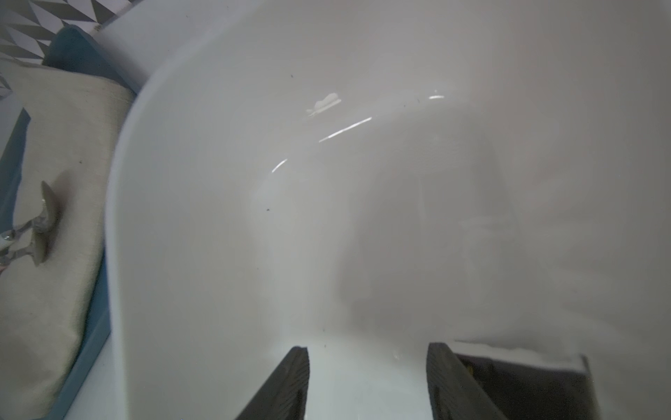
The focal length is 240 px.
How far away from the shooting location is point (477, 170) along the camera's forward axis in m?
0.105

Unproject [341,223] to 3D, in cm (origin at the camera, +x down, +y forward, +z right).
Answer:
(0.3, 12.5, -0.1)

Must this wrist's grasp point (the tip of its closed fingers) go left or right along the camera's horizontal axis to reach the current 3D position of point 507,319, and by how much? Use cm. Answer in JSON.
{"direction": "right", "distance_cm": 6.4}

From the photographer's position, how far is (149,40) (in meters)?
0.189

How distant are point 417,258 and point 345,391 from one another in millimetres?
74

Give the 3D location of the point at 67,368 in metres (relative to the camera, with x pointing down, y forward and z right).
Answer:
(0.112, 0.186, -0.221)

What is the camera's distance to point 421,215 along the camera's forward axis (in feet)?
0.370

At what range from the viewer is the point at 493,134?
0.103m

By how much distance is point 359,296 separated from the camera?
0.121 meters

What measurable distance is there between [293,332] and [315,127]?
10.6cm

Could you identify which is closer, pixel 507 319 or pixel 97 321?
pixel 507 319

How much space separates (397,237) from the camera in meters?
0.116

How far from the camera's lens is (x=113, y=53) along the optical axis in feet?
0.659

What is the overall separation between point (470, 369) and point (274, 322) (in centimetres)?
10.1

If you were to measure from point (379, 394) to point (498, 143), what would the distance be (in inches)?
4.85

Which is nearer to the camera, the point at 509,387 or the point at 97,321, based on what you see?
the point at 509,387

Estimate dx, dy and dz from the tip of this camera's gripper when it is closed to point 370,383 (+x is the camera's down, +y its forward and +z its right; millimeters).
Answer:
(26, 23, 8)

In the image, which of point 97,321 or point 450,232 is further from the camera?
point 97,321

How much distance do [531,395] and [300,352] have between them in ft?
0.314

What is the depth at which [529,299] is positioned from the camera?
0.098 m

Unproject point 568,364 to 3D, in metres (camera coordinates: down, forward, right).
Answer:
(0.054, 0.093, 0.089)

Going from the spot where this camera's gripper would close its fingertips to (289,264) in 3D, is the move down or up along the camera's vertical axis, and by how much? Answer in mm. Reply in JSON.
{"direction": "up", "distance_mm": 26}

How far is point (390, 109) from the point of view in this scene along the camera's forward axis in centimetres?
11.6

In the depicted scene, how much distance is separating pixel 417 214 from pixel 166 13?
0.240 meters

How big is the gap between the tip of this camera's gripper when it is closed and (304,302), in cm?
4.6
